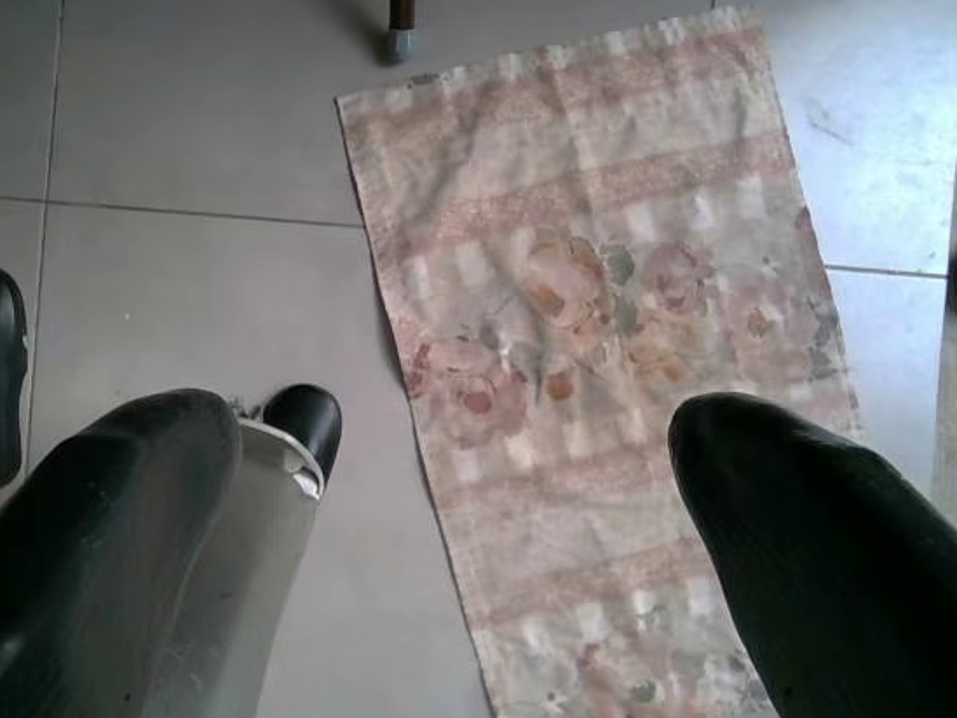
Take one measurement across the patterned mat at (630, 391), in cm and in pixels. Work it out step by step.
True size ~ 62.6 cm
Opposite edges: (544, 48), (713, 716)
Apparent size = sqrt((713 - 544)**2 + (716 - 48)**2) = 689 px
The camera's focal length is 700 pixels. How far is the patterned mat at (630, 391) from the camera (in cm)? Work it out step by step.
Distance = focal length * true size / apparent size = 700 * 62.6 / 689 = 63.6 cm
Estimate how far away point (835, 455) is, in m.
0.073
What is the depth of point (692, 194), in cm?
63.6
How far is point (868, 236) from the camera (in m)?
0.644
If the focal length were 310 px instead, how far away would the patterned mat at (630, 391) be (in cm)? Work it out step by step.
Distance = focal length * true size / apparent size = 310 * 62.6 / 689 = 28.2 cm
